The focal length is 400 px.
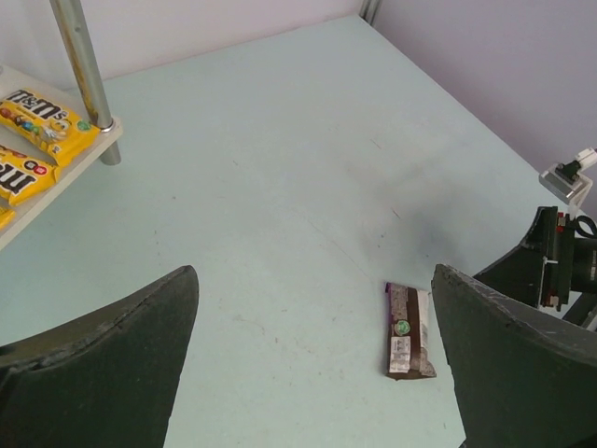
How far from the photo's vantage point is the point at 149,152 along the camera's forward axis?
0.579 meters

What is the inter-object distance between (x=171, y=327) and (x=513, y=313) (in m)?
0.096

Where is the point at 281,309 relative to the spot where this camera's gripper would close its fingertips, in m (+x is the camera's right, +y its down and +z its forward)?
(-0.027, 0.086, 0.341)

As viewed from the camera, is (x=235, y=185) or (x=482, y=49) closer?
(x=235, y=185)

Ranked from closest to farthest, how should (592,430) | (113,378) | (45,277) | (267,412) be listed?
(592,430) < (113,378) < (267,412) < (45,277)

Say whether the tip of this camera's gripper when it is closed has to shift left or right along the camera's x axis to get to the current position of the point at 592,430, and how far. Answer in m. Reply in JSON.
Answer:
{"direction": "right", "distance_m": 0.041}

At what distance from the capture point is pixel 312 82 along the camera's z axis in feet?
2.396

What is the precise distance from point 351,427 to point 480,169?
1.610 feet

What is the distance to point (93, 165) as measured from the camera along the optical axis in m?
0.552

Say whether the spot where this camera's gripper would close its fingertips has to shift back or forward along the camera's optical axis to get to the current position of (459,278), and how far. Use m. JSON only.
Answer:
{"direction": "back", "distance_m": 0.028}

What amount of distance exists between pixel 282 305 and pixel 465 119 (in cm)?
52.9

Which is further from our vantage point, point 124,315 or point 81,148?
point 81,148

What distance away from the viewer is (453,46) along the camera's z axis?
79.5 cm

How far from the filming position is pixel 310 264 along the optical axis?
0.530m

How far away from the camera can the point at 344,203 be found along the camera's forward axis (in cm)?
59.5

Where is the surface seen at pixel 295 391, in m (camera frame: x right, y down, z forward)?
(-0.003, 0.185, 0.442)

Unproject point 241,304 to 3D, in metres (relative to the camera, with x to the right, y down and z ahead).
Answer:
(-0.068, 0.097, 0.484)

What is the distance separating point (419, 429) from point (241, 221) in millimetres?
334

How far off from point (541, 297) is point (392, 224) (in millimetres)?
250

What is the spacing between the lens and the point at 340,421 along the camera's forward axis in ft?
1.423

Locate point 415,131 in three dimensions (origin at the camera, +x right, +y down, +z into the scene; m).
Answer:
(0.212, -0.168, 0.714)

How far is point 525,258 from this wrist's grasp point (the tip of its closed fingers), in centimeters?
31.3

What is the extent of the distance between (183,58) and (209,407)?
1.843 feet

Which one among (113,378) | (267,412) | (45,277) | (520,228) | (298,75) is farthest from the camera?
(298,75)

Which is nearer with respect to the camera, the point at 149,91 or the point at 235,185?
the point at 235,185

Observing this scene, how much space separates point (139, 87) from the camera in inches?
25.32

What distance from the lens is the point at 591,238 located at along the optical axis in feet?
1.258
